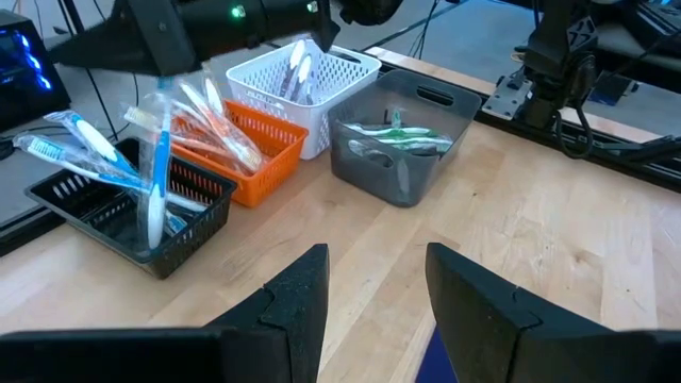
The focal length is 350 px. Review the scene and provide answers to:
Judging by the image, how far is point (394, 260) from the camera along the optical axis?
1.140 ft

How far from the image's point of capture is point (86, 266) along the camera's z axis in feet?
1.024

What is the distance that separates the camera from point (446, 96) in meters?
0.487

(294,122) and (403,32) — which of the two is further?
(403,32)

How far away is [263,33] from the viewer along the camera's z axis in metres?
0.267

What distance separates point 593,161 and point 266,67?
50.1 cm

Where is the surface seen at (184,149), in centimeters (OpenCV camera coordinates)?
(-16.7, -4.8, 36.1)

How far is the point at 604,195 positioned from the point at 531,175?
0.308ft

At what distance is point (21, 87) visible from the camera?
5.971ft

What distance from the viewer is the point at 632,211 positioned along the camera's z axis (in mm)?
433

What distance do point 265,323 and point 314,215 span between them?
325 mm

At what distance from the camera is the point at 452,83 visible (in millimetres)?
656

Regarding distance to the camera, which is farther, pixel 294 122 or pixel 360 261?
pixel 294 122

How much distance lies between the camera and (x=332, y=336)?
28.4cm

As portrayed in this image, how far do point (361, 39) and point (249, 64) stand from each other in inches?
118.51

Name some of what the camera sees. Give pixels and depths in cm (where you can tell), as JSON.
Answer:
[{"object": "black bin", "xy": [127, 222], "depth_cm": 34.9}, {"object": "orange bin", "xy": [244, 135]}, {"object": "wrapped blue toothbrush", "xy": [158, 160]}, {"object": "white basket", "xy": [309, 72], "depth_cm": 54.0}, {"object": "grey bin", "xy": [396, 149], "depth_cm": 35.9}]

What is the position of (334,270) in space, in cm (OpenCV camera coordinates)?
(-0.8, 7.3, 33.2)

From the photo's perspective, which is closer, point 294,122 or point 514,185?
point 294,122
